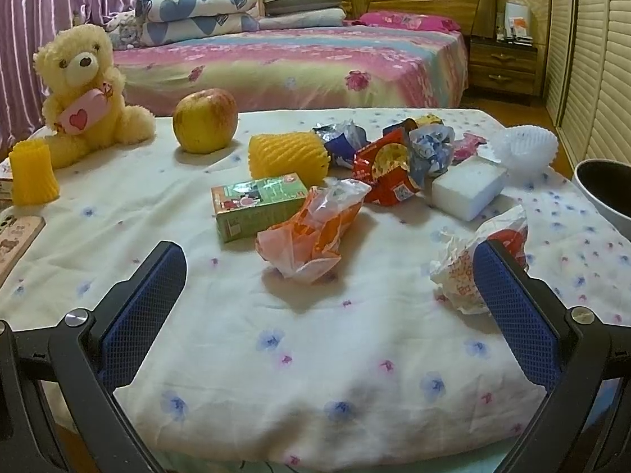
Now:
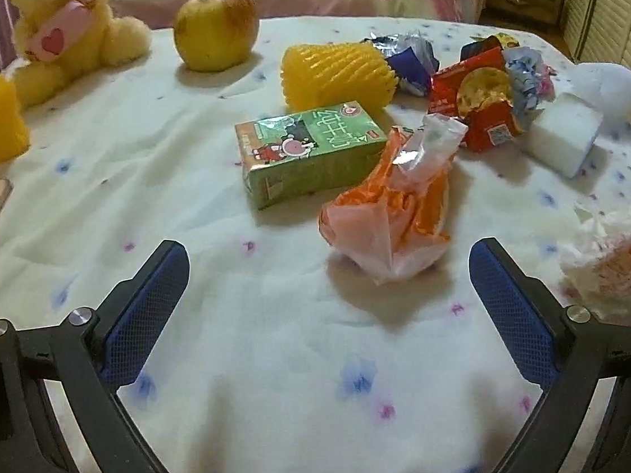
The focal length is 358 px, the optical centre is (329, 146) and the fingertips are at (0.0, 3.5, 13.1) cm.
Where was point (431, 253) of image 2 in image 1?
[325, 264]
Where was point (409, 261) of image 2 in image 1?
[307, 267]
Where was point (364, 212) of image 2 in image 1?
[277, 234]
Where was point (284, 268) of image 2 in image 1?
[236, 275]
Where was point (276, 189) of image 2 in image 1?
[235, 228]
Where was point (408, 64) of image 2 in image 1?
[341, 146]
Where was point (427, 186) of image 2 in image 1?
[326, 222]
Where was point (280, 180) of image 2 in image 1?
[237, 223]
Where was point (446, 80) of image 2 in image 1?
[365, 155]
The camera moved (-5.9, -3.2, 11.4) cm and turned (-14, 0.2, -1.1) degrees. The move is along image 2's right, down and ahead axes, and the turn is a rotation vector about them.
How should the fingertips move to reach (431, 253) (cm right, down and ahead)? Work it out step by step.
Match in image 1: (325, 264)
Lens distortion: small
Without the rotation = (325, 264) rotated by (14, -0.2, 1.1) degrees = (323, 172)
Disparity in x = 323 − 431 = -108 px
Pixels from centre = 323 − 329 = -6 px
Depth = (focal length × move right − pixels from centre × move ahead) / disparity = (358 × (-5.9) − (-6) × 11.4) / (-108) = (-2112.2 − (-68.4)) / (-108) = -2043.8 / (-108) = 18.9 cm
Right of the camera ≈ 5.8 cm
Down from the camera ≈ 6.0 cm
Offset = (right, down, depth) − fingertips = (5.8, 6.0, 18.9) − (0.0, 3.5, 13.1) = (5.8, 2.5, 5.8) cm
If I closed now, would that point be between the fingertips? no
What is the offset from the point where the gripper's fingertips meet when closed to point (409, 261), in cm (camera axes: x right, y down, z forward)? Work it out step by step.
Match in image 1: (307, 267)
Lens distortion: small
Without the rotation = (307, 267) rotated by (14, -0.2, 1.1) degrees = (305, 175)
Disparity in x = 305 − 409 = -104 px
Pixels from centre = 305 − 329 = -24 px
Depth = (focal length × move right − pixels from centre × move ahead) / disparity = (358 × (-5.9) − (-24) × 11.4) / (-104) = (-2112.2 − (-273.6)) / (-104) = -1838.6 / (-104) = 17.7 cm
Right of the camera ≈ 4.2 cm
Down from the camera ≈ 6.0 cm
Offset = (right, down, depth) − fingertips = (4.2, 6.0, 17.7) − (0.0, 3.5, 13.1) = (4.2, 2.5, 4.6) cm
If I closed now, would that point be between the fingertips? no
